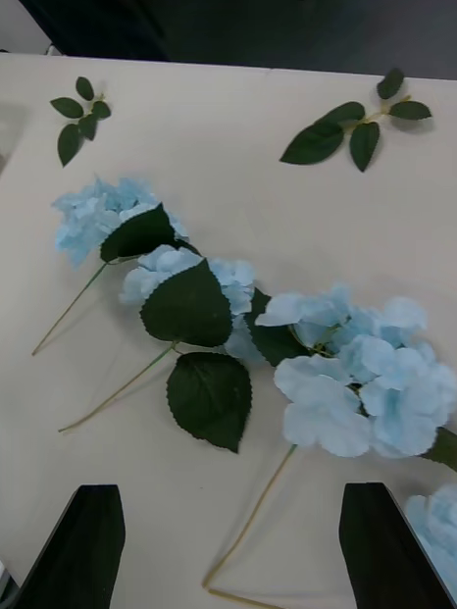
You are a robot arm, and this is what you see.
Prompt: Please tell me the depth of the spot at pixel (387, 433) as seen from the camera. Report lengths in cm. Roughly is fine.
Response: 27 cm.

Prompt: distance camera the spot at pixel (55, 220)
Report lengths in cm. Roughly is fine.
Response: About 62 cm from the camera.

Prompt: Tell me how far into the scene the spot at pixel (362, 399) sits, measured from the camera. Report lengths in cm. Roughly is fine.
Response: The spot at pixel (362, 399) sits about 27 cm away.

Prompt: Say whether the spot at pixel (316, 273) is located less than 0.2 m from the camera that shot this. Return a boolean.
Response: False

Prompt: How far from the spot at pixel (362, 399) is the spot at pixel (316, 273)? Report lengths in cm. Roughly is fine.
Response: Somewhere around 17 cm.

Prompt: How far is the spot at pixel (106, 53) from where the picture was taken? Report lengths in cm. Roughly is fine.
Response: Depth: 125 cm.

